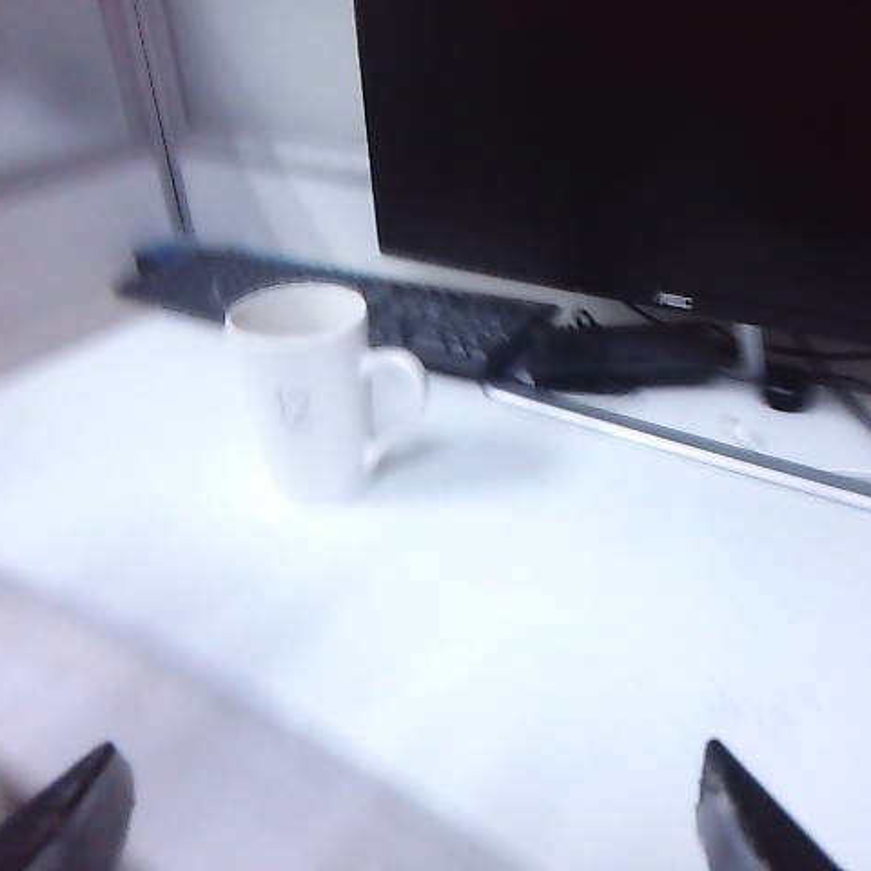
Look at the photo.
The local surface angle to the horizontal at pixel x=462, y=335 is 1°.
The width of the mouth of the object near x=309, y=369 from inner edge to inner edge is 7.8 centimetres.
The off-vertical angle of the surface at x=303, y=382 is 4°.
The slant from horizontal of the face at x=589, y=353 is 9°.
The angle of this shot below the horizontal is 31°.
